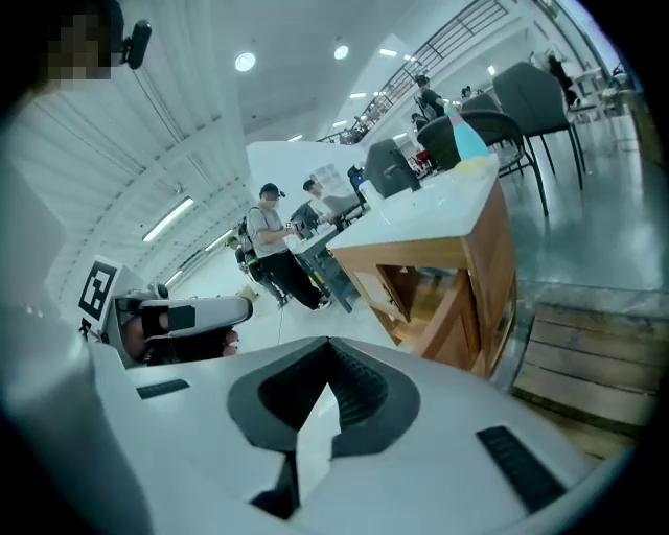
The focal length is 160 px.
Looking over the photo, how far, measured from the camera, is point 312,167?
13.174 feet

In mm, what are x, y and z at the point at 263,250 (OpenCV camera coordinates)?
(-789, -132, 1755)

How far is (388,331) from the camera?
2.822ft

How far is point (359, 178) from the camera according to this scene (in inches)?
111.44

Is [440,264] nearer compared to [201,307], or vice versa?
[201,307]

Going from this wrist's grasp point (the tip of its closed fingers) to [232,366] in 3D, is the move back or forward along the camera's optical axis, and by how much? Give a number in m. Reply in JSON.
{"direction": "back", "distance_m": 0.047}

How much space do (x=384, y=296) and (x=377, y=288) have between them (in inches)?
1.47

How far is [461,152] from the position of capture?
0.308m

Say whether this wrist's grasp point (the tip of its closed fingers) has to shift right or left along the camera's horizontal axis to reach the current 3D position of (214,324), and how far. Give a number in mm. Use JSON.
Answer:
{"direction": "left", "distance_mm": 95}

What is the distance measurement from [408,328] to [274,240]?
60.46 inches

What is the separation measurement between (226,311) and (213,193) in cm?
429.0

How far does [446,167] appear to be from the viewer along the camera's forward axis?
2.112ft

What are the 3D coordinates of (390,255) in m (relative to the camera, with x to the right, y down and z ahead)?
(0.149, -0.015, 0.385)

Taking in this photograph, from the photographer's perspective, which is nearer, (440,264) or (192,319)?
(192,319)

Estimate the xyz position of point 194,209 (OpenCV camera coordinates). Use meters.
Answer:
(-3.179, -1.213, 2.895)

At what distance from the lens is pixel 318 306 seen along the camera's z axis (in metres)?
2.004

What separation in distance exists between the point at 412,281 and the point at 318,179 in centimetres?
418.4

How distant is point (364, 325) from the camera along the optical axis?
1.252 meters

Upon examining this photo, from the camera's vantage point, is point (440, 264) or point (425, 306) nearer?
point (440, 264)

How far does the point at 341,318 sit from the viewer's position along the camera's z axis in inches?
60.48

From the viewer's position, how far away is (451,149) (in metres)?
0.522

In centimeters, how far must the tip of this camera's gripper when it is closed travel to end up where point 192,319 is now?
11.6

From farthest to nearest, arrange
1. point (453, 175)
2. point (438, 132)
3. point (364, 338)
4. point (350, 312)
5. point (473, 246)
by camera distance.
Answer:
point (350, 312) → point (364, 338) → point (438, 132) → point (453, 175) → point (473, 246)

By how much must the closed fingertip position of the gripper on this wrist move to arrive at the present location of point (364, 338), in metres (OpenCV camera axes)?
(0.259, 0.538, 1.026)

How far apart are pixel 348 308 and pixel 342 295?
15.0cm

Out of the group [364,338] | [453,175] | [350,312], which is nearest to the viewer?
[453,175]

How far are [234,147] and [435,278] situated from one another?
302.4cm
